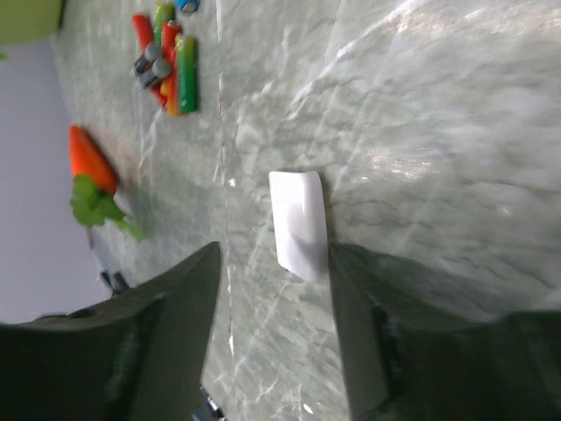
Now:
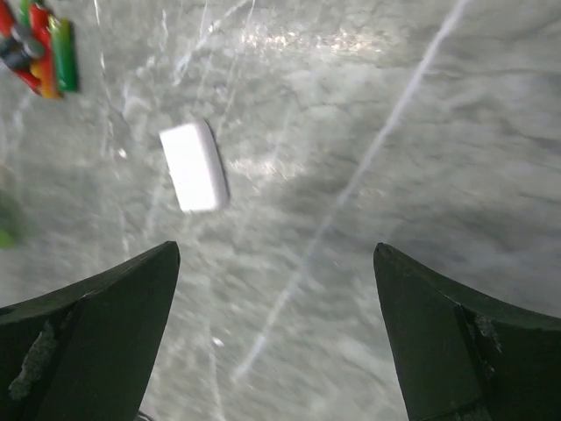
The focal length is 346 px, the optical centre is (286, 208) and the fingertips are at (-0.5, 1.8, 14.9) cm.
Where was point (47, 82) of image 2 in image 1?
[172, 100]
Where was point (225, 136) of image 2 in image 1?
[344, 192]
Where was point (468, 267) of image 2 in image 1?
out of view
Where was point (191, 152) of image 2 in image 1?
[298, 204]
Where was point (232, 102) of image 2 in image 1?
[358, 152]
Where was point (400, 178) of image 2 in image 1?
out of view
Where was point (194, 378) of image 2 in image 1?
out of view
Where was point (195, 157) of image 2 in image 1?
[301, 211]
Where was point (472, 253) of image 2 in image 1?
out of view
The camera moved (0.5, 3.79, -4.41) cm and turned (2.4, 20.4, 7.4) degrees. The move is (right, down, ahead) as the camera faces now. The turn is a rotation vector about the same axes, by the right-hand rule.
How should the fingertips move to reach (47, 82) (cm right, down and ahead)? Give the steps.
Match in image 1: (172, 100)
Lens distortion: small
Corrected for the turn = (172, 100) rotated by (-2.4, -20.4, -7.4) degrees = (-4, 122)
Disparity in x = -4 - 47 = -51 px
Pixels from centre = -4 - 286 = -290 px
Depth = (focal length × move right - pixels from centre × move ahead) / disparity = (346 × 0.5 - (-290) × (-4.41)) / (-51) = (173 - 1278.9) / (-51) = -1105.9 / (-51) = 21.7 cm
Right of the camera ≈ -15.2 cm
Down from the camera ≈ -8.1 cm
Offset = (right, down, depth) - fingertips = (-15.2, -8.1, 21.7) - (-0.5, 1.8, 14.9) = (-14.7, -9.9, 6.8) cm
If I closed now, would that point be between the fingertips? no
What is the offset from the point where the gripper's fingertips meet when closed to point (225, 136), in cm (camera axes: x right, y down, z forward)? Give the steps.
Match in image 1: (344, 192)
Lens distortion: small
Corrected for the turn = (344, 192) rotated by (-2.4, -20.4, -7.4) degrees = (218, 207)
Disparity in y = 207 - 136 = 71 px
Pixels from centre = 207 - 208 = -1 px
Depth = (focal length × move down - pixels from centre × move ahead) / disparity = (346 × 3.79 - (-1) × (-4.41)) / 71 = (1311.34 - 4.41) / 71 = 1306.93 / 71 = 18.4 cm
Right of the camera = (x - centre x) × depth / focal length = (225 - 286) × 18.4 / 346 = -3.2 cm
Down from the camera = (y - centre y) × depth / focal length = (136 - 208) × 18.4 / 346 = -3.8 cm
Offset = (right, down, depth) - fingertips = (-3.2, -3.8, 18.4) - (-0.5, 1.8, 14.9) = (-2.7, -5.6, 3.5) cm
If I closed now, would that point be between the fingertips? no
